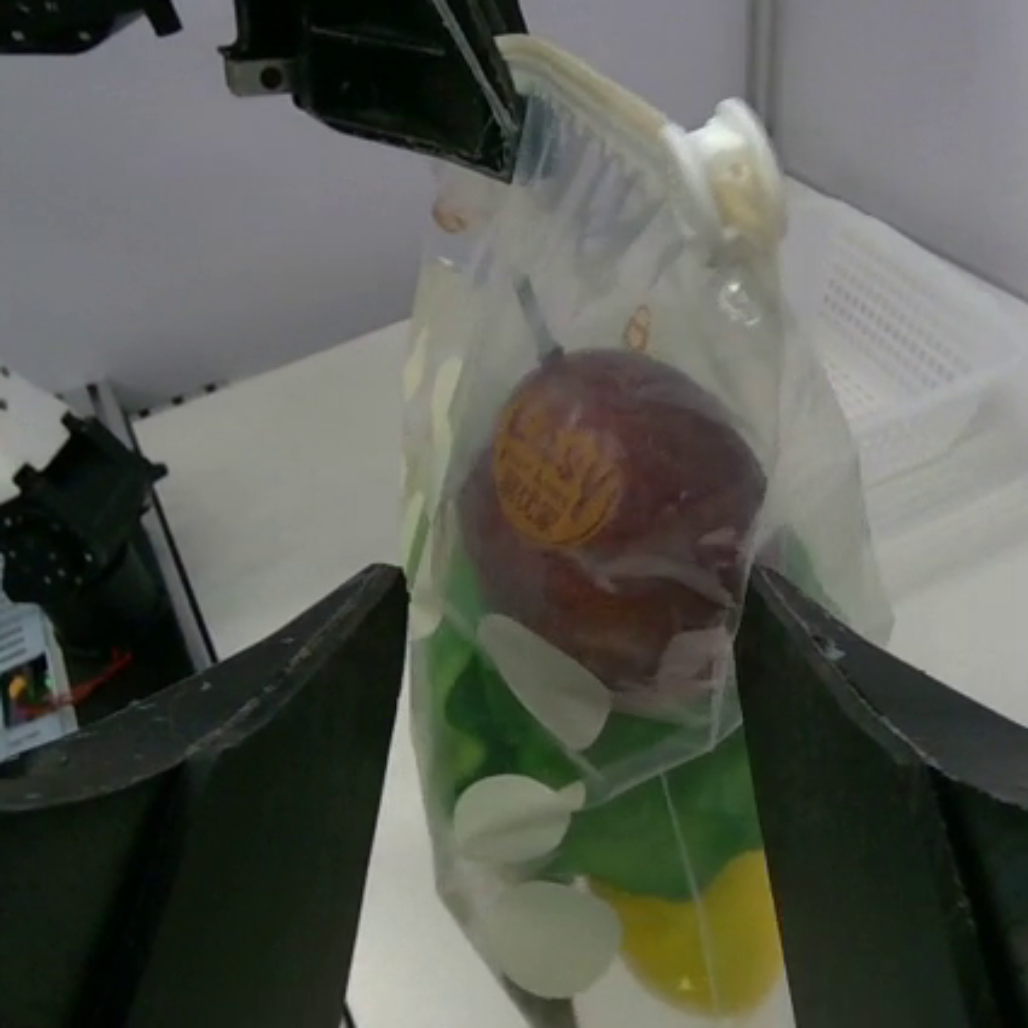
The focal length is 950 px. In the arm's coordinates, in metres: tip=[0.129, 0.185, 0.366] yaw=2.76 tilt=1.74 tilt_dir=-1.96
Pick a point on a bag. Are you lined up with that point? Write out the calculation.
Bag: pixel (598, 676)
Going straight down, the gripper lands at: (572, 640)
Gap right in the picture ≈ 0.004 m
Gap up in the picture ≈ -0.002 m
Picture right, in the arm's axes = (cos(yaw), sin(yaw)) = (cos(2.76), sin(2.76)) = (-0.928, 0.372)
Picture up, in the arm's axes = (-sin(yaw), cos(yaw)) = (-0.372, -0.928)
Move = gap right × picture right + gap up × picture up = 0.004 × (-0.928, 0.372) + (-0.002) × (-0.372, -0.928) = (-0.003, 0.003) m
Target = tip + move = (0.129, 0.185) + (-0.003, 0.003) = (0.126, 0.188) m
Distance to move = √((-0.003)² + 0.003²) = 0.004 m
Lined up (within 0.02 m)? 0.004 < 0.02, so yes
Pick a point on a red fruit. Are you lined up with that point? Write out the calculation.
Red fruit: pixel (642, 526)
Going straight down, the gripper lands at: (572, 640)
Gap right in the picture ≈ 0.012 m
Gap up in the picture ≈ 0.010 m
Picture right, in the arm's axes = (cos(yaw), sin(yaw)) = (cos(2.76), sin(2.76)) = (-0.928, 0.372)
Picture up, in the arm's axes = (-sin(yaw), cos(yaw)) = (-0.372, -0.928)
Move = gap right × picture right + gap up × picture up = 0.012 × (-0.928, 0.372) + 0.010 × (-0.372, -0.928) = (-0.015, -0.005) m
Target = tip + move = (0.129, 0.185) + (-0.015, -0.005) = (0.114, 0.180) m
Distance to move = √((-0.015)² + (-0.005)²) = 0.016 m
Lined up (within 0.02 m)? 0.016 < 0.02, so yes
